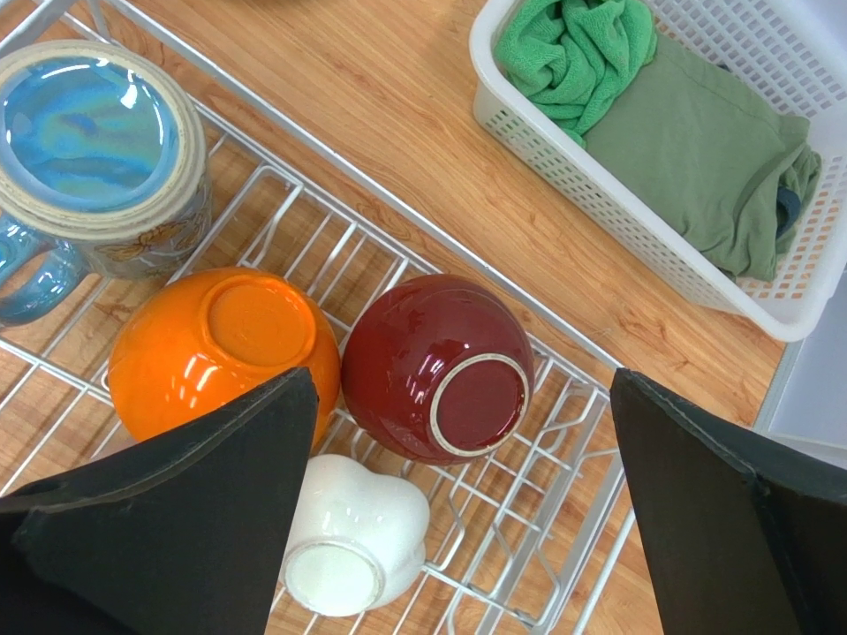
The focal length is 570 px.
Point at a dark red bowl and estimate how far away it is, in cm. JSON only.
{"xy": [436, 362], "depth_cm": 29.5}
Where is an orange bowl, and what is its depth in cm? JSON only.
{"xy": [229, 327], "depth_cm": 26.7}
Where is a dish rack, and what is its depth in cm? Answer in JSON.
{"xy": [12, 419], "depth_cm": 33.5}
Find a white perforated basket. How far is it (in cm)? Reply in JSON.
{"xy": [759, 35], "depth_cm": 49.7}
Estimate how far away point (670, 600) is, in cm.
10.9
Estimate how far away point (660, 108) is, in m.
0.48
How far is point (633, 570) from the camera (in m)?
0.49
